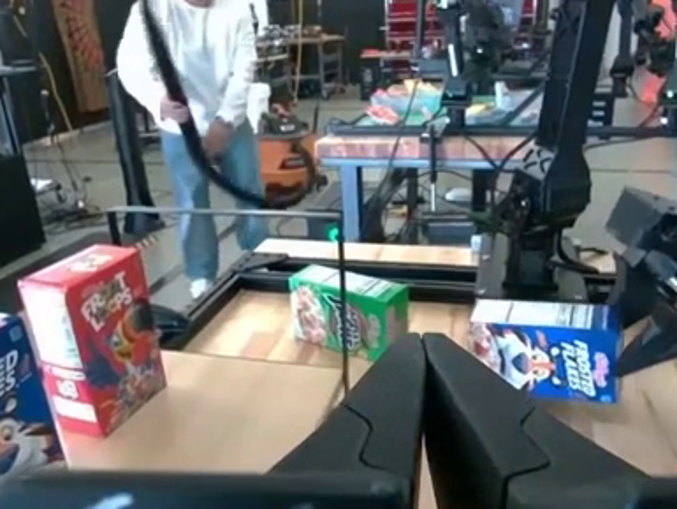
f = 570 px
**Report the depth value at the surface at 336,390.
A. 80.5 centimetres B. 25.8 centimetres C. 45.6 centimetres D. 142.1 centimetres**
C

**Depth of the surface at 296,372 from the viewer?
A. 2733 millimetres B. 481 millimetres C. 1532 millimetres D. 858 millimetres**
B

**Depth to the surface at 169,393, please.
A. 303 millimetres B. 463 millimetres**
B

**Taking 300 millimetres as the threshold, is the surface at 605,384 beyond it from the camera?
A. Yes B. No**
A

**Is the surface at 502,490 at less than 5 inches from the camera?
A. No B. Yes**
B

